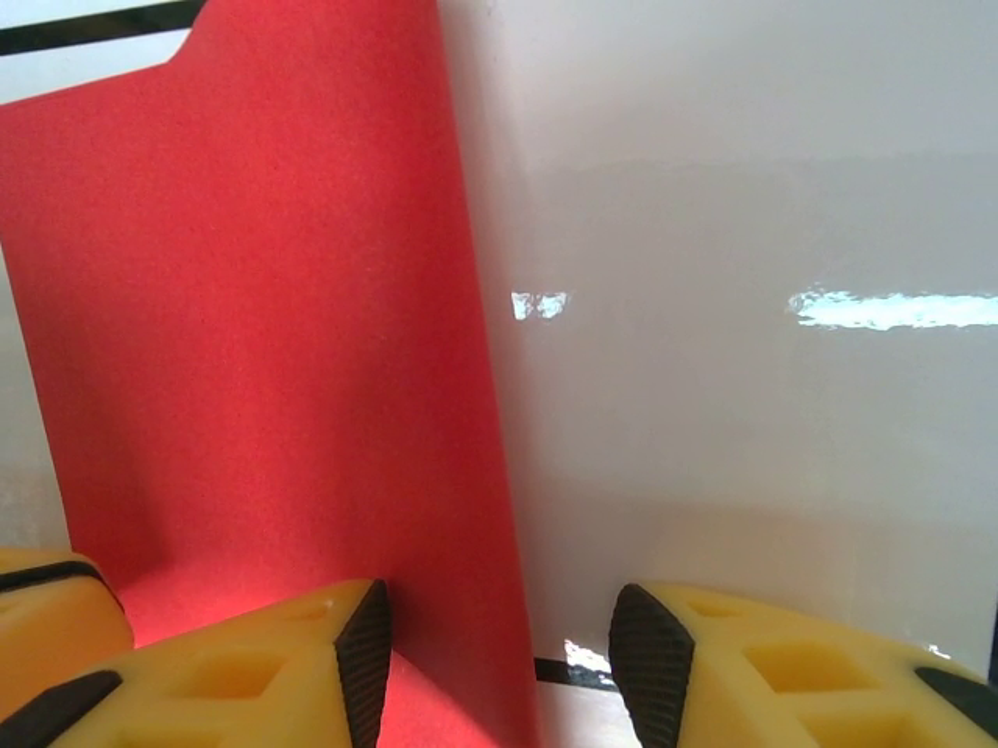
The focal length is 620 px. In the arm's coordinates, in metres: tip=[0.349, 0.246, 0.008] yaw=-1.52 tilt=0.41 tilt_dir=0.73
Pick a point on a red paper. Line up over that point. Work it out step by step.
Red paper: at (237, 237)
Going straight down, the gripper lands at: (512, 607)
Offset right in the picture ≈ -0.040 m
Offset up in the picture ≈ 0.057 m
Picture right, in the arm's axes = (cos(yaw), sin(yaw)) = (cos(-1.52), sin(-1.52)) = (0.051, -0.999)
Picture up, in the arm's axes = (-sin(yaw), cos(yaw)) = (0.999, 0.051)
Move = offset right * picture right + offset up * picture up = -0.040 * (0.051, -0.999) + 0.057 * (0.999, 0.051) = (0.055, 0.043) m
Target = tip + move = (0.349, 0.246) + (0.055, 0.043) = (0.404, 0.289) m
Distance to move = sqrt(0.055^2 + 0.043^2) = 0.070 m
Lined up before moving (within 0.02 m)? 0.070 >= 0.02, so no
